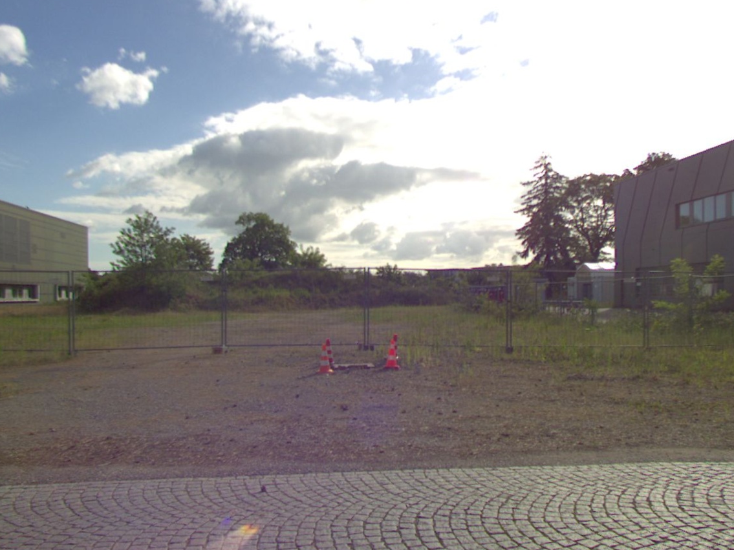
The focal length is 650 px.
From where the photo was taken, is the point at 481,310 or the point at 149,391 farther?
the point at 481,310

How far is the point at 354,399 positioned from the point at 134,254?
4682 centimetres

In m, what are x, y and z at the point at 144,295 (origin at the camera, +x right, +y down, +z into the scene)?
(-17.95, 1.61, 52.36)

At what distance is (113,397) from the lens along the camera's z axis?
945cm

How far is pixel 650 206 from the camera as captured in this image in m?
47.1

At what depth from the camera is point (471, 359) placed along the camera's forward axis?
13469 millimetres

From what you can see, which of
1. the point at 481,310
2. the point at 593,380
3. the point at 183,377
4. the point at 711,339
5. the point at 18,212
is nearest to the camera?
the point at 593,380

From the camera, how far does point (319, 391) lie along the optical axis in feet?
31.9

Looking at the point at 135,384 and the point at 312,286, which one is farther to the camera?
the point at 312,286

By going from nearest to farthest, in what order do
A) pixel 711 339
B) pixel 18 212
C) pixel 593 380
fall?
pixel 593 380
pixel 711 339
pixel 18 212

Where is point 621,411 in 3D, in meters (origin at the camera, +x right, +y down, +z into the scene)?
(3.23, 1.69, 8.11)

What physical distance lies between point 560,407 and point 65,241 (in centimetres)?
7907

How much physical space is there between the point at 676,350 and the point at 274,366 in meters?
9.35

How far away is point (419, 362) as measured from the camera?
12971mm

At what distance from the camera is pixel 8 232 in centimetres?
6291

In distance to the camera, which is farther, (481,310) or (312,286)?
(312,286)

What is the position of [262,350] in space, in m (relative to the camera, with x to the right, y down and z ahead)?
(-2.68, 1.90, 16.53)

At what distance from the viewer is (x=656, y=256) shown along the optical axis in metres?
46.0

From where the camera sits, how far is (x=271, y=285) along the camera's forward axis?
227 ft

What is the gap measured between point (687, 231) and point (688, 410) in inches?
1500

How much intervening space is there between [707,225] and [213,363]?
36369 mm

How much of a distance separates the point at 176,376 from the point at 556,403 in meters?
6.80

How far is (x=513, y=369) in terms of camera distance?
39.9 ft
